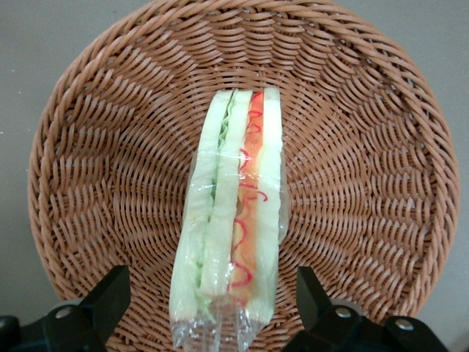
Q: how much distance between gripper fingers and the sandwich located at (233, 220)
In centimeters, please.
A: around 4.0 cm
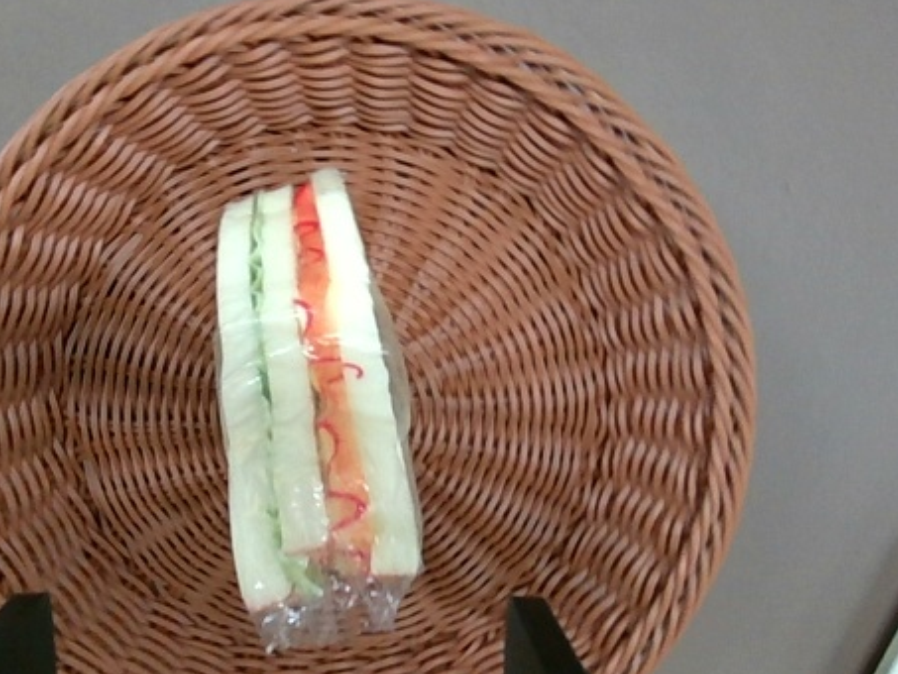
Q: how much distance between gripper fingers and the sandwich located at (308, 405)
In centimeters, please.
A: around 6.9 cm
